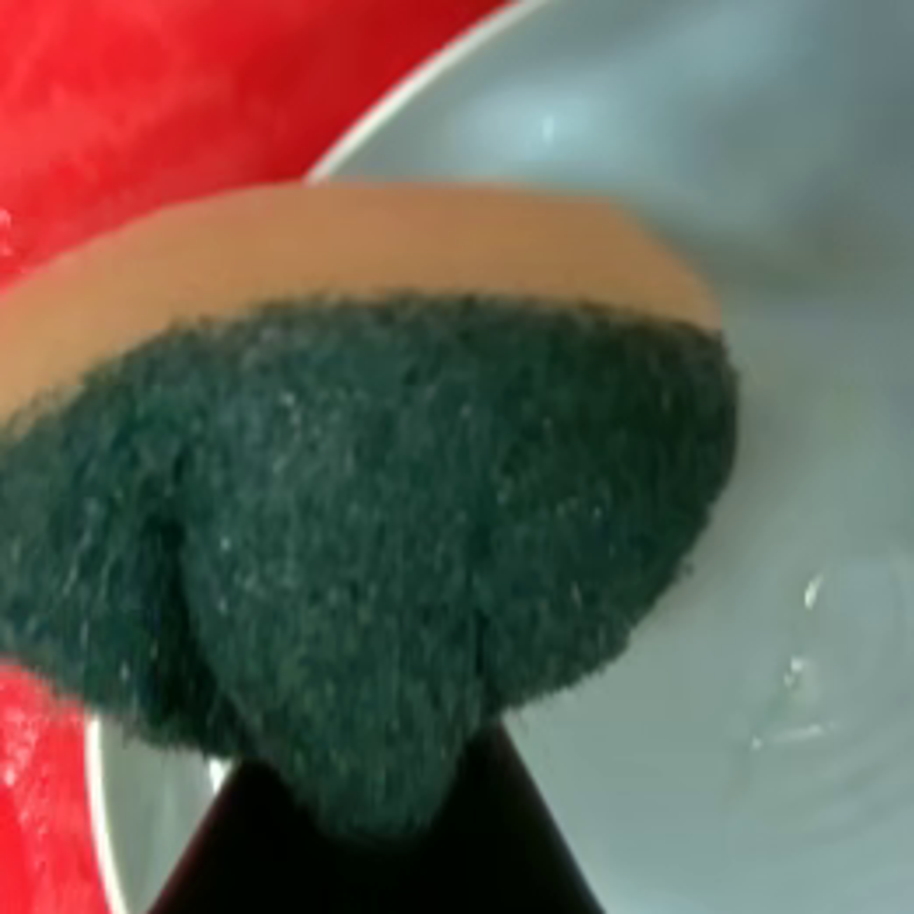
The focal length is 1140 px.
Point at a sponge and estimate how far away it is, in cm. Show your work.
Location: (302, 467)
Edge pixels: (154, 738), (440, 188)
Apparent size = sqrt((440 - 154)**2 + (738 - 188)**2) = 620 px
Physical size ~ 4.3 cm
Distance from the camera = focal length * physical size / apparent size = 1140 * 4.3 / 620 = 7.9 cm
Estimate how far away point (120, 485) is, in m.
0.07
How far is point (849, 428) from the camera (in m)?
0.15
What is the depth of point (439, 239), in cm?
7.8
